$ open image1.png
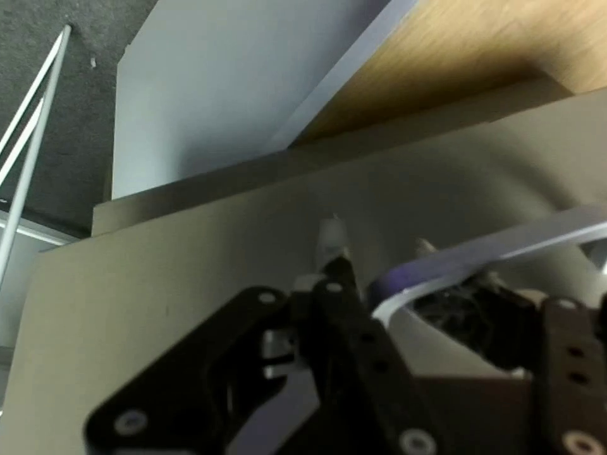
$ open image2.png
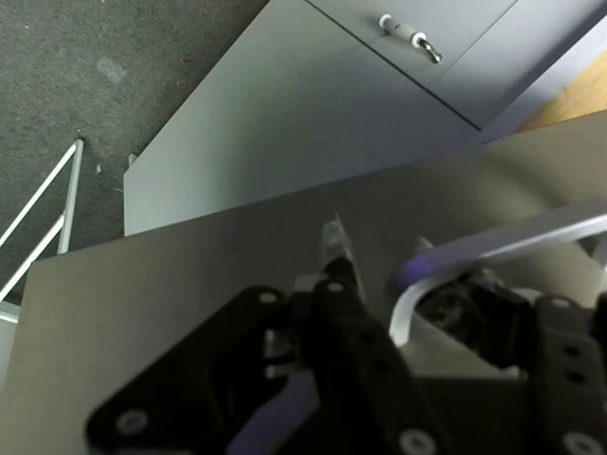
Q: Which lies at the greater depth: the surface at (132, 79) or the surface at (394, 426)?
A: The surface at (132, 79), it's more distant.
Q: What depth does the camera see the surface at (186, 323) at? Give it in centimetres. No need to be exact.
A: That's 19 cm.
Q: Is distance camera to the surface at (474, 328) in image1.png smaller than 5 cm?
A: No.
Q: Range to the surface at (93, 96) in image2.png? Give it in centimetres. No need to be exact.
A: 129 cm or so.
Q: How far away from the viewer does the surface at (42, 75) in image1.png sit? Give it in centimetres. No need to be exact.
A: It's about 126 cm away.
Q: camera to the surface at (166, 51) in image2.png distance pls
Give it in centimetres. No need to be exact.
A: 128 cm.
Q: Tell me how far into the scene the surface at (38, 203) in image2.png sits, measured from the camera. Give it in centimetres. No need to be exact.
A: The depth is 143 cm.
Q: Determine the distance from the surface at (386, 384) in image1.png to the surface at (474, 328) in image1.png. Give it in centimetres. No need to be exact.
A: Approximately 4 cm.
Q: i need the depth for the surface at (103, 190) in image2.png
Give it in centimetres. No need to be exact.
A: Close to 147 cm.
